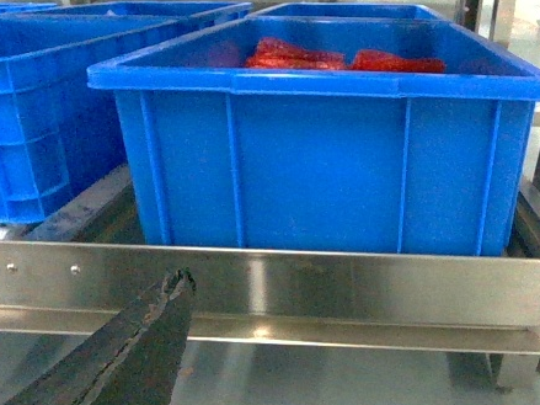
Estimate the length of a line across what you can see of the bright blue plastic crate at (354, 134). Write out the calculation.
Real size: about 32.7 cm
Opposite edges: (121, 127), (527, 140)
Size in the image = sqrt((527 - 121)^2 + (140 - 127)^2) = 406 px
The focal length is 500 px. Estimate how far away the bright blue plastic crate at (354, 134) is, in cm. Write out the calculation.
Distance from the camera = focal length * real size / size in the image = 500 * 32.7 / 406 = 40.3 cm
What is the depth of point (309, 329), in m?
0.46
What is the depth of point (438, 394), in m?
0.74
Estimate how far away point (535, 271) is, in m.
0.43
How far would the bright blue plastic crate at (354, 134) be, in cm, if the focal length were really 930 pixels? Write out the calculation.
Distance from the camera = focal length * real size / size in the image = 930 * 32.7 / 406 = 74.9 cm
